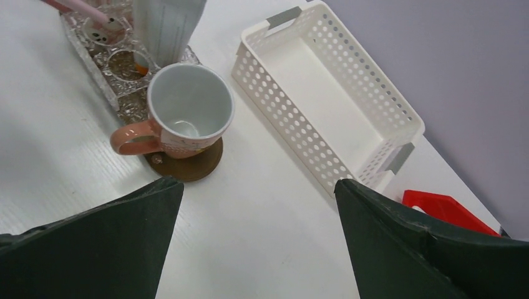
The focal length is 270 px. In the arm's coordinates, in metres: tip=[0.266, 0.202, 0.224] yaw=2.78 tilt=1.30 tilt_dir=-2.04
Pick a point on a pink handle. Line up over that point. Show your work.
Pink handle: at (138, 129)
Spot straight below the gripper: (192, 226)
Offset right in the image ≈ -0.074 m
Offset up in the image ≈ 0.068 m
Image right, in the arm's axes = (cos(yaw), sin(yaw)) = (cos(2.78), sin(2.78)) = (-0.935, 0.354)
Image up, in the arm's axes = (-sin(yaw), cos(yaw)) = (-0.354, -0.935)
Move = offset right * image right + offset up * image up = -0.074 * (-0.935, 0.354) + 0.068 * (-0.354, -0.935) = (0.045, -0.090) m
Goal = tip + move = (0.266, 0.202) + (0.045, -0.090) = (0.311, 0.112) m
Length of the move = sqrt(0.045^2 + (-0.090)^2) = 0.101 m
Lined up to begin with (within 0.02 m)? 0.101 >= 0.02, so no
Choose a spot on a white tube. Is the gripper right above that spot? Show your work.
White tube: at (167, 25)
Spot straight below the gripper: (192, 226)
Offset right in the image ≈ -0.065 m
Offset up in the image ≈ 0.155 m
Image right, in the arm's axes = (cos(yaw), sin(yaw)) = (cos(2.78), sin(2.78)) = (-0.935, 0.354)
Image up, in the arm's axes = (-sin(yaw), cos(yaw)) = (-0.354, -0.935)
Move = offset right * image right + offset up * image up = -0.065 * (-0.935, 0.354) + 0.155 * (-0.354, -0.935) = (0.006, -0.168) m
Goal = tip + move = (0.266, 0.202) + (0.006, -0.168) = (0.272, 0.034) m
Length of the move = sqrt(0.006^2 + (-0.168)^2) = 0.168 m
Lined up (within 0.02 m)? 0.168 >= 0.02, so no
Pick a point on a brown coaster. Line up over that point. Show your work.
Brown coaster: at (186, 166)
Spot straight below the gripper: (192, 226)
Offset right in the image ≈ -0.018 m
Offset up in the image ≈ 0.068 m
Image right, in the arm's axes = (cos(yaw), sin(yaw)) = (cos(2.78), sin(2.78)) = (-0.935, 0.354)
Image up, in the arm's axes = (-sin(yaw), cos(yaw)) = (-0.354, -0.935)
Move = offset right * image right + offset up * image up = -0.018 * (-0.935, 0.354) + 0.068 * (-0.354, -0.935) = (-0.007, -0.070) m
Goal = tip + move = (0.266, 0.202) + (-0.007, -0.070) = (0.259, 0.132) m
Length of the move = sqrt((-0.007)^2 + (-0.070)^2) = 0.070 m
Lined up to begin with (within 0.02 m)? 0.070 >= 0.02, so no
